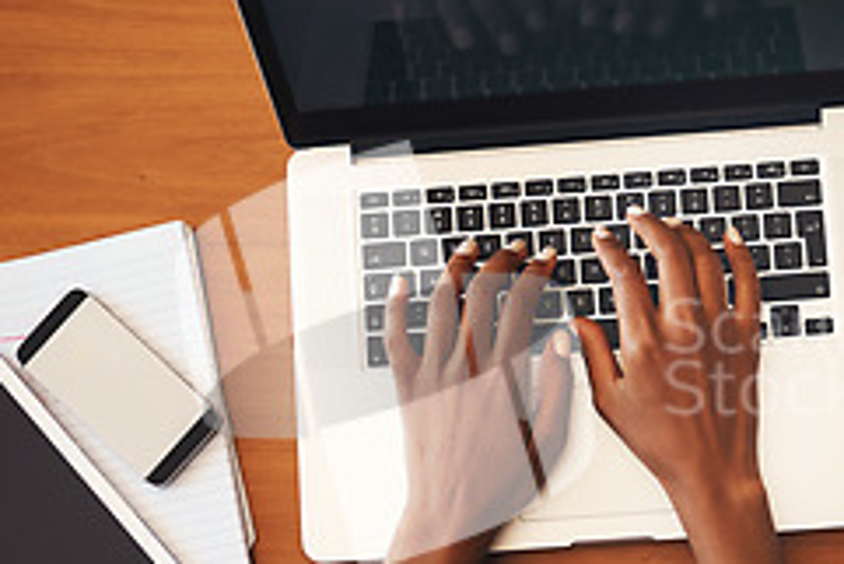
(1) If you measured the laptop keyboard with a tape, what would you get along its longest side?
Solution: Best guess, 10.8 inches.
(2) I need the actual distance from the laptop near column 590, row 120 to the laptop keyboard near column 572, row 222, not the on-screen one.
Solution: They're about 2.4 inches apart.
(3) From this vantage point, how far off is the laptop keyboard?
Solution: Roughly 29.7 inches from the viewpoint.
